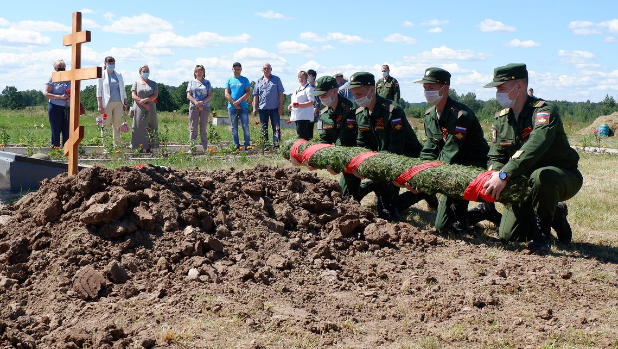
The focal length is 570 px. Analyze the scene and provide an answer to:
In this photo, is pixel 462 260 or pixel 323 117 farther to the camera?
pixel 323 117

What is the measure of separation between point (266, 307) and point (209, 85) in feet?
28.3

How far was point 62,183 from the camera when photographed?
5.00 meters

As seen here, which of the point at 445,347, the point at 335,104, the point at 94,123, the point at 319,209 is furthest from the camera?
the point at 94,123

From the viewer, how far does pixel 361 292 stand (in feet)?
13.5

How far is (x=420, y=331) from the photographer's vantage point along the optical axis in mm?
3510

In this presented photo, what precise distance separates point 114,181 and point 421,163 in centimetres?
277

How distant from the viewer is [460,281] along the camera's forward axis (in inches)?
169

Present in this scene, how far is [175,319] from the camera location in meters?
3.56

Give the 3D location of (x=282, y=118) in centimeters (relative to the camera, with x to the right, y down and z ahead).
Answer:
(-124, -262, 2690)

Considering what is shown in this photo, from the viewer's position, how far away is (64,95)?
9.88m

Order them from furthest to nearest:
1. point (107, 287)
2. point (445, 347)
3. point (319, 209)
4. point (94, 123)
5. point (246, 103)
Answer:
point (94, 123) > point (246, 103) > point (319, 209) > point (107, 287) > point (445, 347)

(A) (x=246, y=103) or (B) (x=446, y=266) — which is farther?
(A) (x=246, y=103)

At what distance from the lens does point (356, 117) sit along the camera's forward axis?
270 inches

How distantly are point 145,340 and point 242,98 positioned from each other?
28.5ft

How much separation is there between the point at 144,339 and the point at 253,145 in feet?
29.5

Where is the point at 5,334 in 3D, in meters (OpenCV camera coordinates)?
(-1.69, 0.89, 3.20)

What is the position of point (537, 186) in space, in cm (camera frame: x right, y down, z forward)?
(194, 10, 486)

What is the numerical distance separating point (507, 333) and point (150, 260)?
8.39ft

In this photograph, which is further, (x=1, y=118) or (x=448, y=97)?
(x=1, y=118)

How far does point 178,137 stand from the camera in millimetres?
13601

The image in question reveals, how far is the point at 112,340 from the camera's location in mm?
3303

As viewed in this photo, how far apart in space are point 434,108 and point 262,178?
194cm
